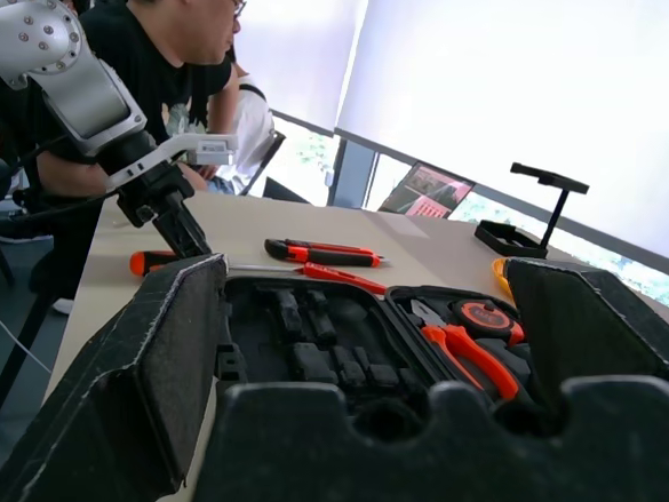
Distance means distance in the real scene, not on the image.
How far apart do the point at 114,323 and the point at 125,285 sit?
362mm

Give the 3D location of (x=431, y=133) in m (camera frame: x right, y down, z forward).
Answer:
(0.274, -0.333, 1.274)

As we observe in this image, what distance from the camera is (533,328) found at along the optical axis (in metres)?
0.09

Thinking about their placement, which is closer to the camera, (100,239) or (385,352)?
(385,352)

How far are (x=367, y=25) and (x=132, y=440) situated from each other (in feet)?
5.67

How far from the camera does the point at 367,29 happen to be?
1576mm

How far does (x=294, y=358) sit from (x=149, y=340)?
257 mm

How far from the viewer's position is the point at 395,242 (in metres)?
0.71

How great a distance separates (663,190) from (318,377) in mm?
798

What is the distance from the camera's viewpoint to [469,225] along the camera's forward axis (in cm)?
93.6

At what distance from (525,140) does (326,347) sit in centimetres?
86.7

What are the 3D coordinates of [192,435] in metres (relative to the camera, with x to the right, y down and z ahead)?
(-0.024, 0.031, 0.075)

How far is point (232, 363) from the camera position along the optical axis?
0.973ft

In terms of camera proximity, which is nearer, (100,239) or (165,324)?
(165,324)

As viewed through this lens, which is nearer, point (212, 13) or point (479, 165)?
point (212, 13)

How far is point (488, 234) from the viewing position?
2.675 feet

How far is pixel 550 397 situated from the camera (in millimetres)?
81

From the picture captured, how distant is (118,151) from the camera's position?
1.168 ft

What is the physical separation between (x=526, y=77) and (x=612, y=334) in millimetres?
1119

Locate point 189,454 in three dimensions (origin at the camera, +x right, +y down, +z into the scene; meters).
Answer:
(-0.023, 0.033, 0.072)

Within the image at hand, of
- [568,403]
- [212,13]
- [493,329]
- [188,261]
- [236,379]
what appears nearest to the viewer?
[568,403]

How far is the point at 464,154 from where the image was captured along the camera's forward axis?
1.16 meters

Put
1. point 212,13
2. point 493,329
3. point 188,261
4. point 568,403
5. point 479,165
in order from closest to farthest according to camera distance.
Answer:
1. point 568,403
2. point 188,261
3. point 493,329
4. point 212,13
5. point 479,165
